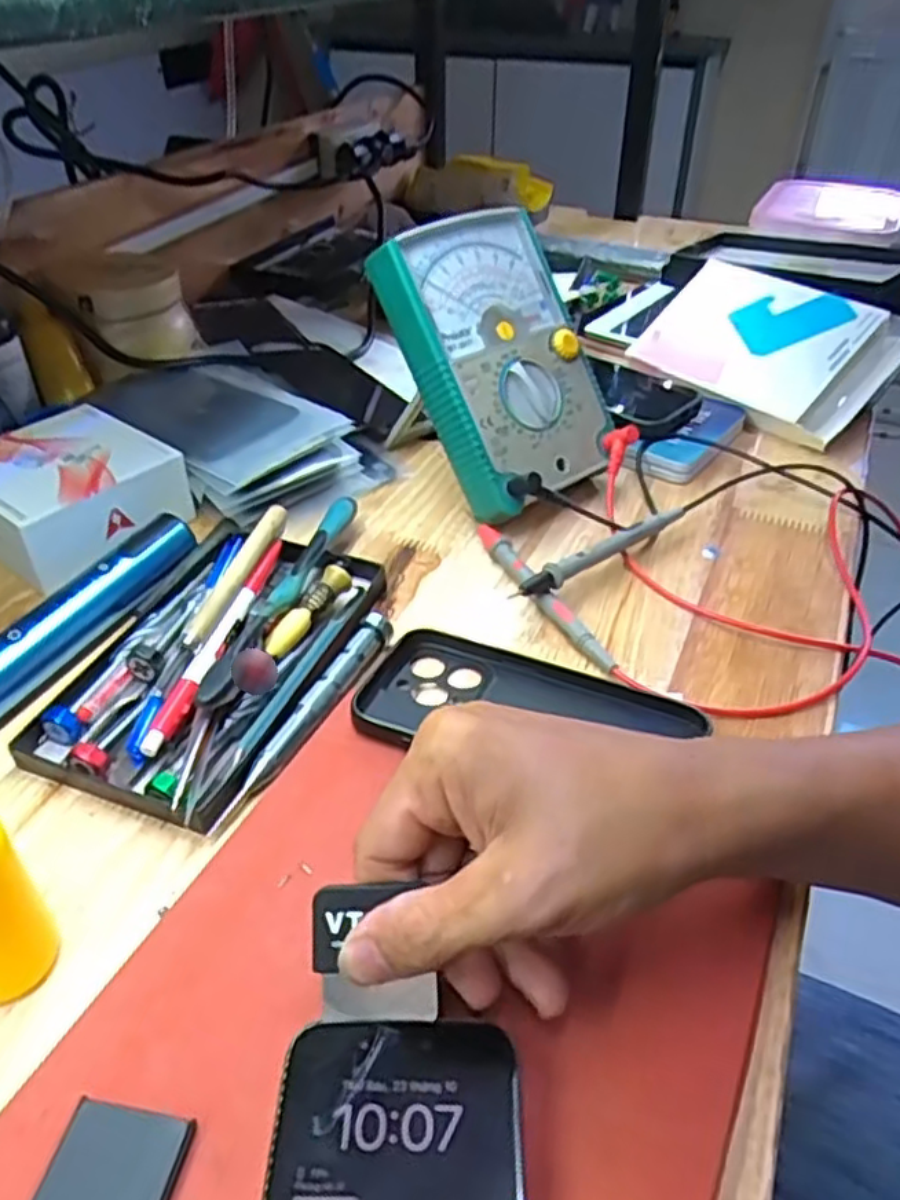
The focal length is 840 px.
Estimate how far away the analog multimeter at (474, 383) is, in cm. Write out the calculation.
Opposite edges: (436, 220), (555, 491)
Real span ≈ 17.4 cm
Span in pixels = √((555 - 436)² + (491 - 220)²) = 296 px
Distance = focal length × real span / span in pixels = 840 × 17.4 / 296 = 49.4 cm
